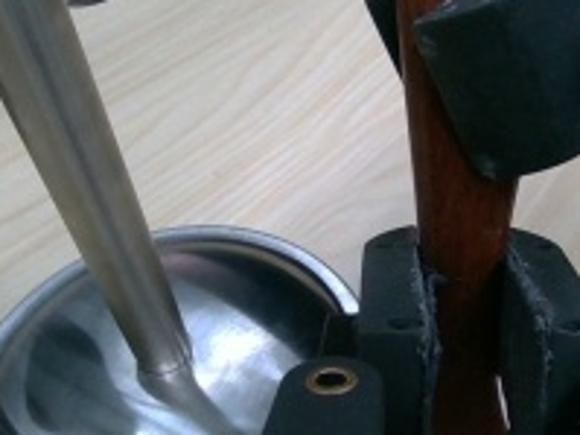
- point (400, 395) distance from point (552, 211) (centimeters): 24
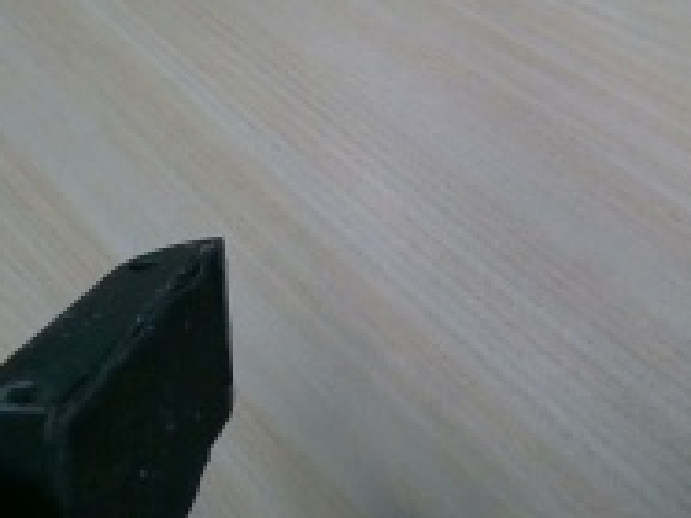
- point (275, 216) distance from point (689, 442) (centimeters): 9
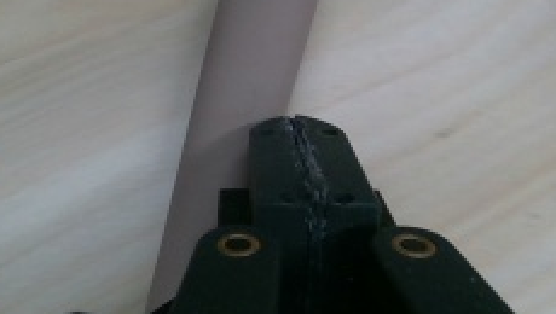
- point (404, 266) distance from point (122, 146) (centimeters): 8
